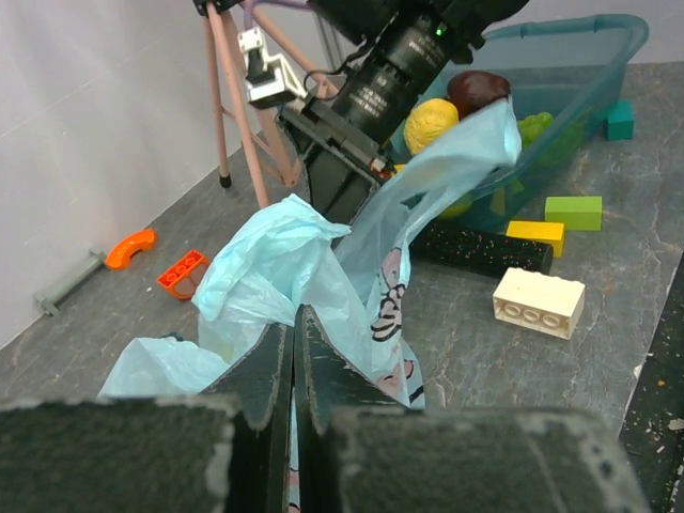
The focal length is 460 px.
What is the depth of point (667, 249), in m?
0.419
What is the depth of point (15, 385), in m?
0.592
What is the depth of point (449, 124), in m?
0.591
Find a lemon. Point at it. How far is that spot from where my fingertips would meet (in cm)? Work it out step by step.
Where the fingertips would meet: pixel (295, 315), depth ≈ 14.9 cm
Lemon: pixel (431, 122), depth ≈ 59.0 cm
Ahead = object depth − fingertip depth = 59.0 − 14.9 = 44.1 cm
Right of the fingertips ≈ 16.8 cm
Down from the fingertips ≈ -19.3 cm
Distance = √(ahead² + right² + down²) = √(44.1² + 16.8² + (-19.3)²) = 51.0 cm
